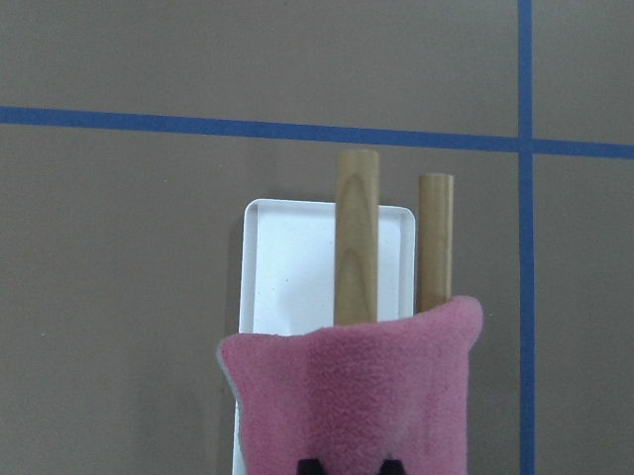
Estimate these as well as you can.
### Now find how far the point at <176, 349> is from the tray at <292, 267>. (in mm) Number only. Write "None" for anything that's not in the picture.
84

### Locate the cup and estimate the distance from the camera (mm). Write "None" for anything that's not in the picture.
None

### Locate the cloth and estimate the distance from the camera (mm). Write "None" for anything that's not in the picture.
<357, 396>, 136 mm

